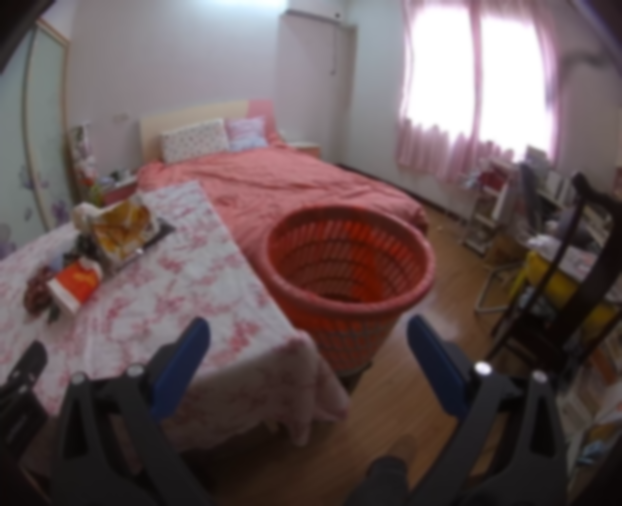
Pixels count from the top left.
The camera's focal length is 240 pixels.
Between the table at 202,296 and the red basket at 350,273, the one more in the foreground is the table.
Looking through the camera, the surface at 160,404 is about 5.5 centimeters away.
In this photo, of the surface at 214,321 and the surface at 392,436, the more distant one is the surface at 392,436.
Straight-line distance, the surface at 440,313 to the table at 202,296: 128.2 centimeters.
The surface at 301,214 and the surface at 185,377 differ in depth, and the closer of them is the surface at 185,377.
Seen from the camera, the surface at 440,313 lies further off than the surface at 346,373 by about 75.8 centimeters.
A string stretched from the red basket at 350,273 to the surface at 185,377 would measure 48.3 centimeters.
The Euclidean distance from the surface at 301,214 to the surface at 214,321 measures 28.3 centimeters.
